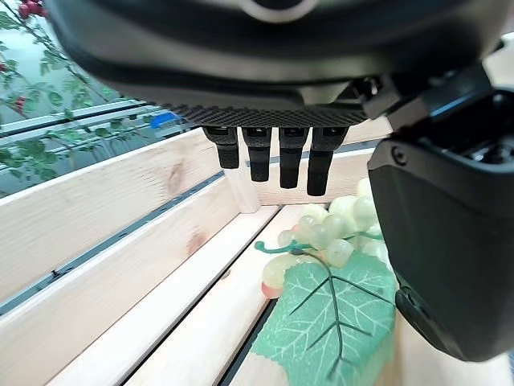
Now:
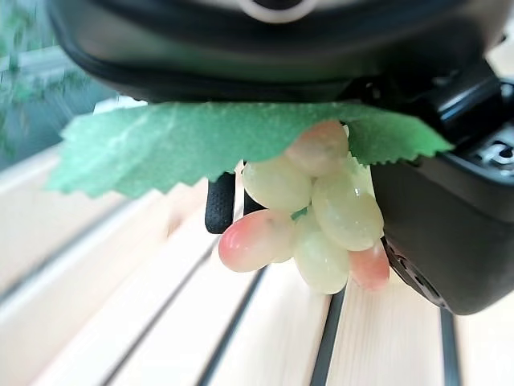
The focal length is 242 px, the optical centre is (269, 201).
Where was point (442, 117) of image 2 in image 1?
on the gripper
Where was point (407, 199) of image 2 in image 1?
on the gripper
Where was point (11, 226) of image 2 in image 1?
[47, 219]
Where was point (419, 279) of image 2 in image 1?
on the gripper
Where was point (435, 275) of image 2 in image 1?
on the gripper
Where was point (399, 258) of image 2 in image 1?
on the gripper
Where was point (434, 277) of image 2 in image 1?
on the gripper
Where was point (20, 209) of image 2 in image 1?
[57, 204]
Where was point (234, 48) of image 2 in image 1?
on the gripper
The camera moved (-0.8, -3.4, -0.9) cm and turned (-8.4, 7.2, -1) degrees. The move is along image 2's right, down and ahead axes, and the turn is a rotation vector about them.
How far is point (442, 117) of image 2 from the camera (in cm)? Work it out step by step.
Match in image 1: it moves with the camera, so can't triangulate
Depth by eye: about 4.7 cm
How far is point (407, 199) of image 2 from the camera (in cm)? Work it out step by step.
Match in image 1: it moves with the camera, so can't triangulate
Depth by eye: about 6.5 cm
